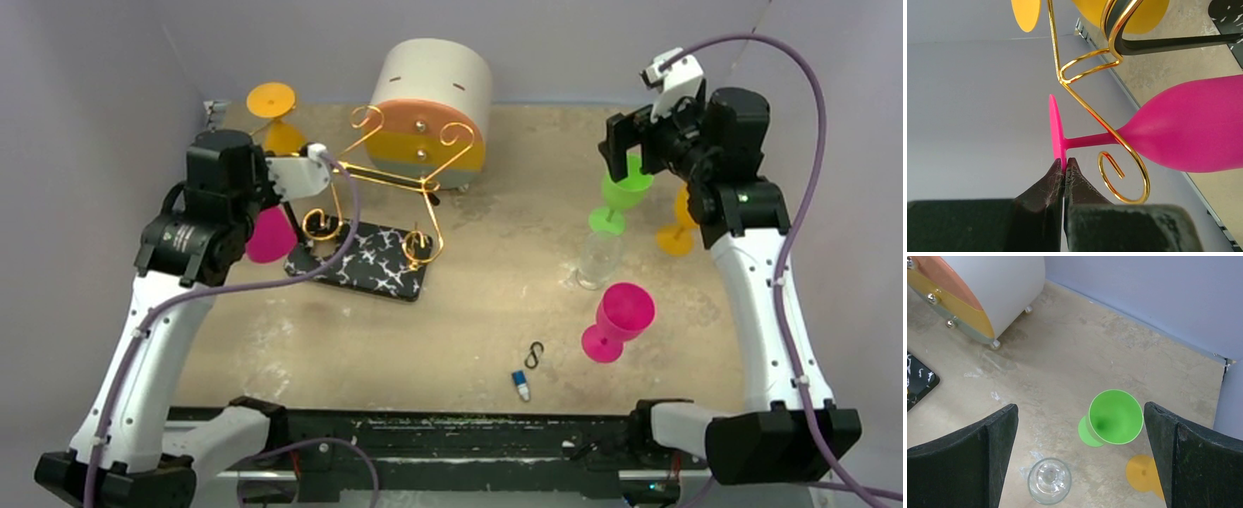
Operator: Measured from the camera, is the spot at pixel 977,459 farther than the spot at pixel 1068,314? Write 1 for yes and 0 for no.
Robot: 0
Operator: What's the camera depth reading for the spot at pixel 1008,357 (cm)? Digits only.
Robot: 50.8
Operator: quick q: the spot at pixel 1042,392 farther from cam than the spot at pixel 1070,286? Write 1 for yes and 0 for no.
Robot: 0
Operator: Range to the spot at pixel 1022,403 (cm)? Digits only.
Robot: 47.5
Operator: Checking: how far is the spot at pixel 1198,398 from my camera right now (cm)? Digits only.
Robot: 52.7
